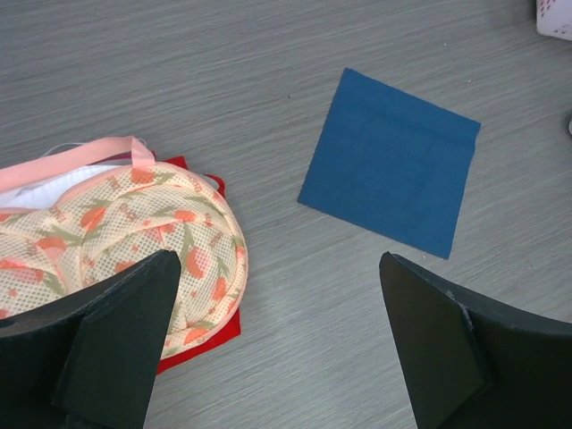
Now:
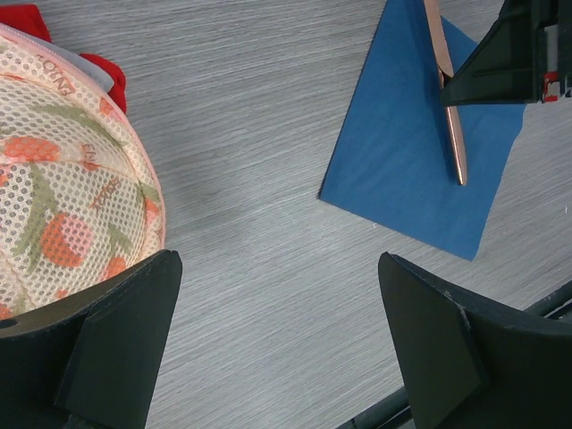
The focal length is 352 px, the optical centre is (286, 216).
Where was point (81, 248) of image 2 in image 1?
[204, 268]
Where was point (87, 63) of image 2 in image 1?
[206, 177]
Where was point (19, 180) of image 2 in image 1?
[178, 229]
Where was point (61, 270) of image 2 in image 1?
[194, 279]
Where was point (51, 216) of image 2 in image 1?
[191, 248]
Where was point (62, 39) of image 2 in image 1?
[194, 169]
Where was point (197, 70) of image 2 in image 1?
[263, 175]
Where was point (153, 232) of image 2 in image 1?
[240, 265]
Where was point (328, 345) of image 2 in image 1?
[376, 363]
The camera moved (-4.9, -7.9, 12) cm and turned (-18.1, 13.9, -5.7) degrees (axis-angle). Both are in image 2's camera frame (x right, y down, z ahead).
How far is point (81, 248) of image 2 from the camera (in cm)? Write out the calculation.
In image 1: (204, 268)
Lens distortion: small
Corrected for the turn = (204, 268) rotated by (18.1, -13.9, 5.7) degrees = (105, 141)
Disparity in y = 141 - 248 = -107 px
Pixels from centre = 141 - 216 = -75 px
Depth = (focal length × move down - pixels from centre × move ahead) / disparity = (352 × (-7.9) - (-75) × 12) / (-107) = (-2780.8 - (-900)) / (-107) = -1880.8 / (-107) = 17.6 cm
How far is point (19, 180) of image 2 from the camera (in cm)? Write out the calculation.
In image 1: (178, 229)
Lens distortion: small
Corrected for the turn = (178, 229) rotated by (18.1, -13.9, 5.7) degrees = (71, 92)
Disparity in y = 92 - 180 = -88 px
Pixels from centre = 92 - 216 = -124 px
Depth = (focal length × move down - pixels from centre × move ahead) / disparity = (352 × (-7.9) - (-124) × 12) / (-88) = (-2780.8 - (-1488)) / (-88) = -1292.8 / (-88) = 14.7 cm
